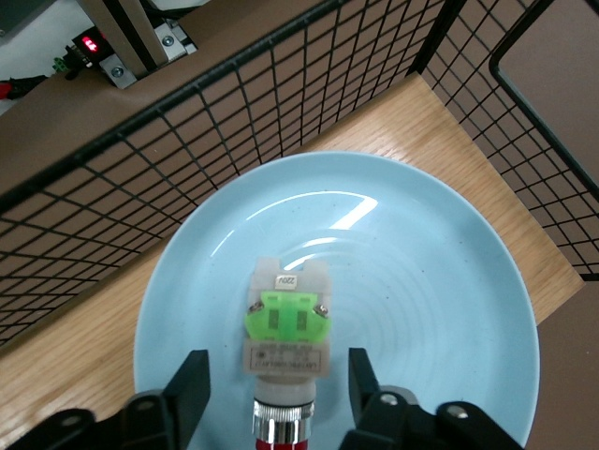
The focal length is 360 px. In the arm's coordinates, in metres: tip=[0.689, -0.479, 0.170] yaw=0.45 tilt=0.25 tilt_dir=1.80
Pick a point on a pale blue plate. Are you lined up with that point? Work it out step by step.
Pale blue plate: at (429, 291)
Spot straight below the gripper: (279, 366)
Error right in the picture ≈ 0.080 m
Error up in the picture ≈ 0.032 m
Picture right, in the arm's axes = (cos(yaw), sin(yaw)) = (cos(0.45), sin(0.45)) = (0.900, 0.435)
Picture up, in the arm's axes = (-sin(yaw), cos(yaw)) = (-0.435, 0.900)
Move = error right * picture right + error up * picture up = 0.080 * (0.900, 0.435) + 0.032 * (-0.435, 0.900) = (0.058, 0.064) m
New position = tip + move = (0.689, -0.479) + (0.058, 0.064) = (0.747, -0.415) m
Length of the move = sqrt(0.058^2 + 0.064^2) = 0.086 m
Lined up (within 0.02 m)? 0.086 >= 0.02, so no
